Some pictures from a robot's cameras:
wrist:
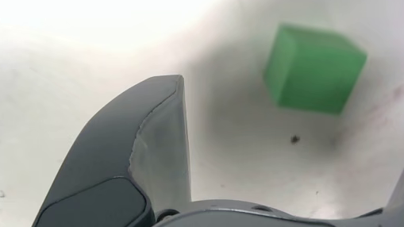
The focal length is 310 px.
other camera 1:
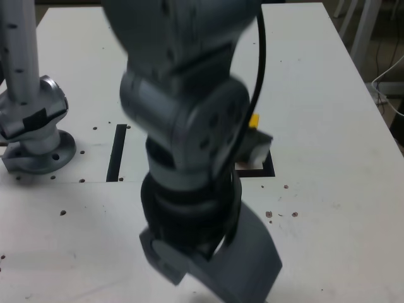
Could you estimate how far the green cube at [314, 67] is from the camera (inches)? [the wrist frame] Roughly 6.8 inches.
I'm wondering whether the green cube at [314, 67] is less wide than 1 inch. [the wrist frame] No.
